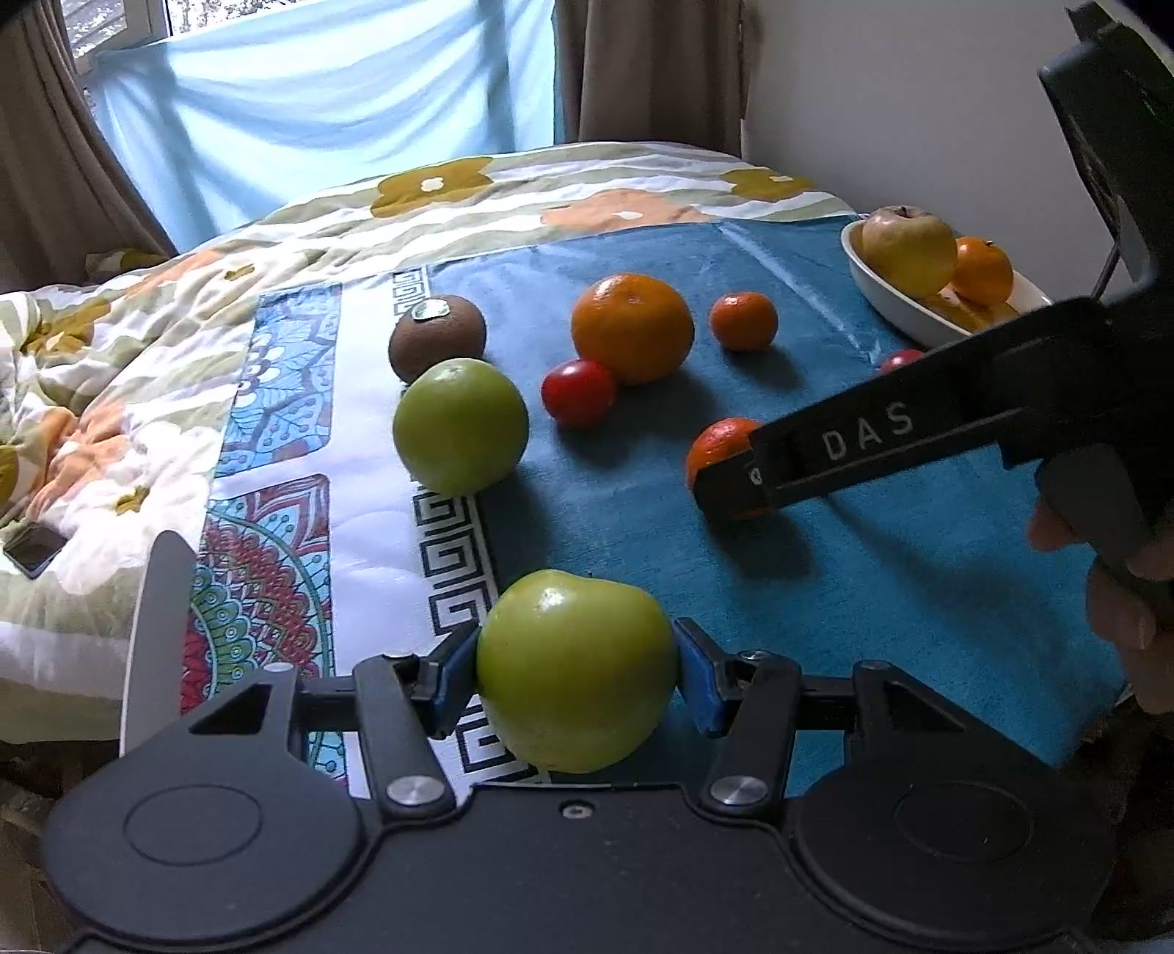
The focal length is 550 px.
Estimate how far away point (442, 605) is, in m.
0.191
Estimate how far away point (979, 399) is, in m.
0.079
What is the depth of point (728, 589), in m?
0.191
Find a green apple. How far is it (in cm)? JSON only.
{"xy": [577, 668], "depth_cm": 11.3}
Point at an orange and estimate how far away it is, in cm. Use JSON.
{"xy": [982, 270], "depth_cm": 29.7}
